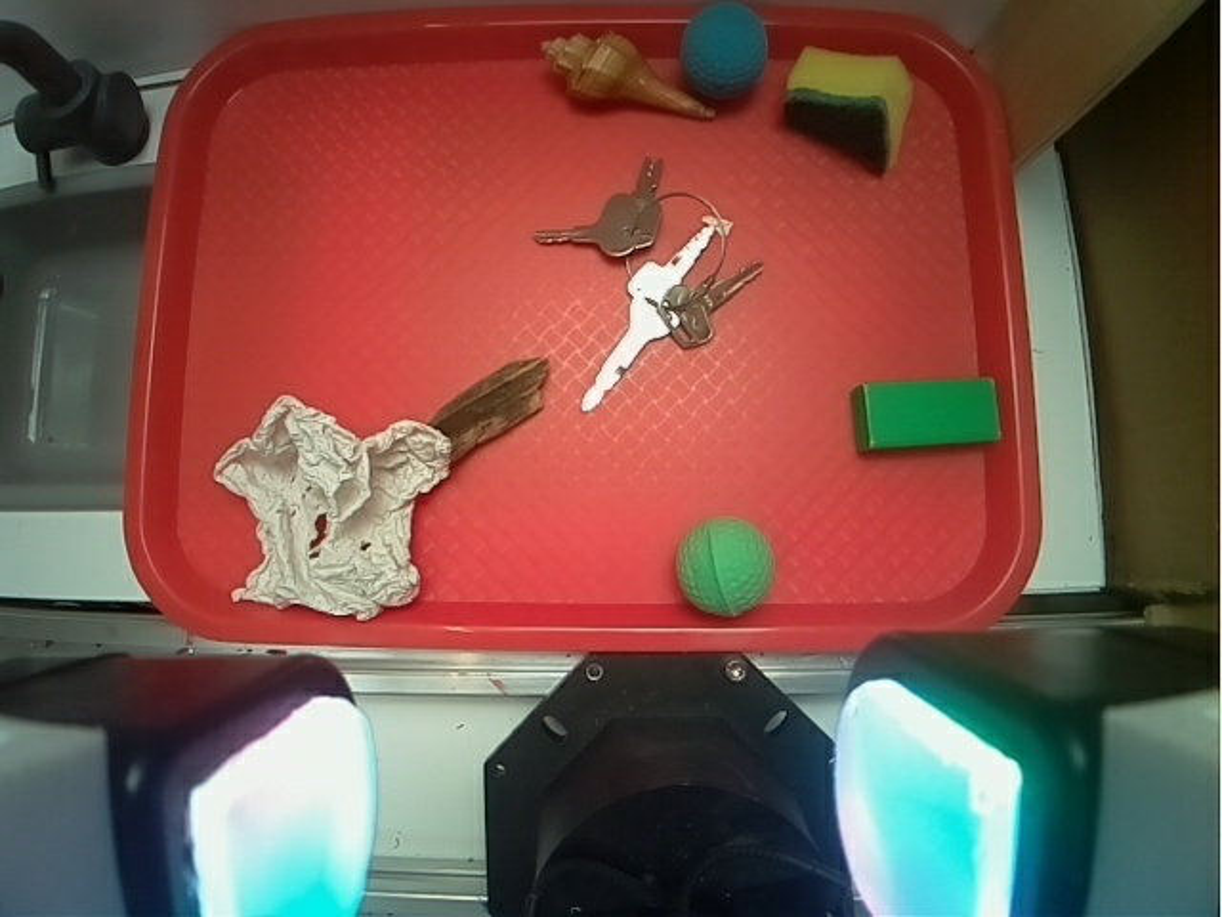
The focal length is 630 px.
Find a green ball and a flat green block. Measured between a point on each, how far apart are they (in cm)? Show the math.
Green ball: at (728, 568), depth ≈ 25.7 cm
Flat green block: at (927, 411), depth ≈ 27.5 cm
Difference in the image plane ≈ 11.5 cm
Depth difference = 27.5 − 25.7 = 1.8 cm
Total distance = √(difference in the image plane² + depth difference²) = √(11.5² + 1.8²) = 11.6 cm
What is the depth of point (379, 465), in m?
0.272
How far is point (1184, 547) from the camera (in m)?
0.241
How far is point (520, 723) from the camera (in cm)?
28.1
